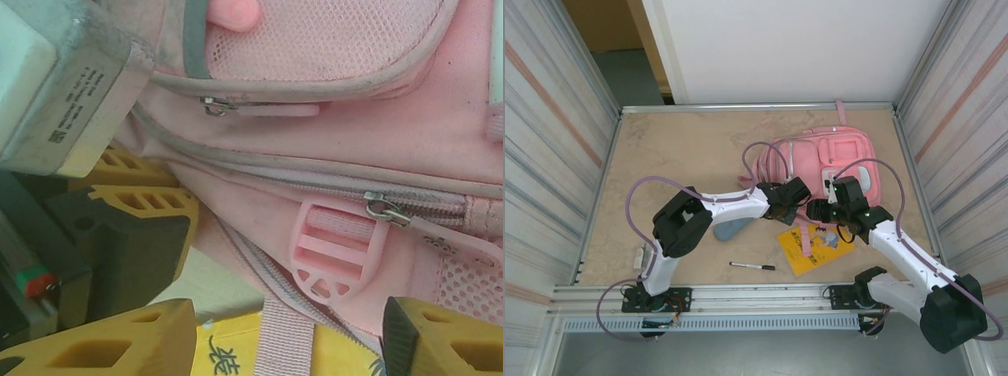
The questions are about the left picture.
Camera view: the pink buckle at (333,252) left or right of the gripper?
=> Right.
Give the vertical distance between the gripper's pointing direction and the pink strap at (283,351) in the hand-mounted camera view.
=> Offset is 7.5 centimetres down.
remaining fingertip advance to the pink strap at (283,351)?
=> The pink strap at (283,351) is 5.0 centimetres ahead.
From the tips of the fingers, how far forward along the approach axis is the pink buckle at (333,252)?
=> 4.3 centimetres or so.
